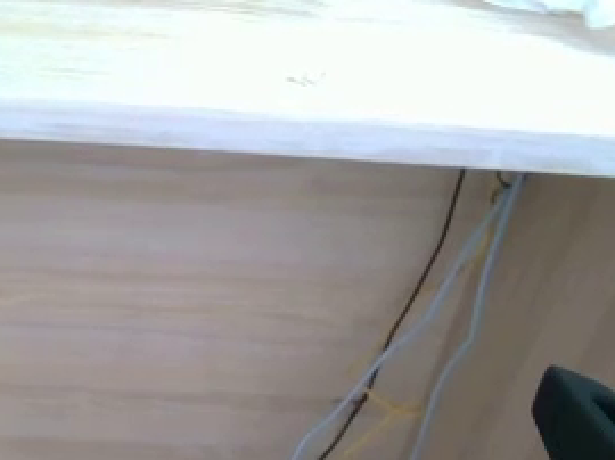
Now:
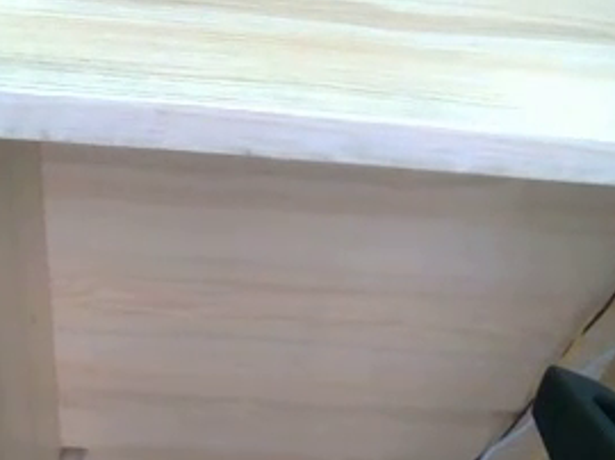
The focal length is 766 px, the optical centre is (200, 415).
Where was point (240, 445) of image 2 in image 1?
[87, 433]
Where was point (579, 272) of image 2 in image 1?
[384, 255]
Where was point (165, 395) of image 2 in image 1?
[1, 382]
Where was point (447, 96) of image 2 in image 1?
out of view
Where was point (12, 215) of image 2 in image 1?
out of view
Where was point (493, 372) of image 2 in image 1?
[323, 358]
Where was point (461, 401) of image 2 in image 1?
[297, 389]
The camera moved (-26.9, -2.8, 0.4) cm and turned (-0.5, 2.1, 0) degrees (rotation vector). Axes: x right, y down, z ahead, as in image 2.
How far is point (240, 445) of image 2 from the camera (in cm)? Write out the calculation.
Match in image 1: (87, 433)
Lens distortion: small
With the camera's turn undone = (87, 433) rotated by (0.5, -2.1, 0) degrees = (58, 426)
Shift in x = 58 - 240 = -182 px
Pixels from centre = 58 - 200 = -142 px
Depth = (focal length · move right - pixels from centre · move ahead) / shift = (766 · (-26.9) - (-142) · 0.4) / (-182) = (-20605.4 - (-56.8)) / (-182) = -20548.6 / (-182) = 112.9 cm
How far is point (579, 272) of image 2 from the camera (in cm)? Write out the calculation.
Match in image 1: (384, 255)
Lens distortion: small
With the camera's turn undone = (384, 255) rotated by (0.5, -2.1, 0) degrees = (355, 249)
Shift in x = 355 - 579 = -224 px
Pixels from centre = 355 - 200 = 155 px
Depth = (focal length · move right - pixels from centre · move ahead) / shift = (766 · (-26.9) - 155 · 0.4) / (-224) = (-20605.4 - 62) / (-224) = -20667.4 / (-224) = 92.3 cm
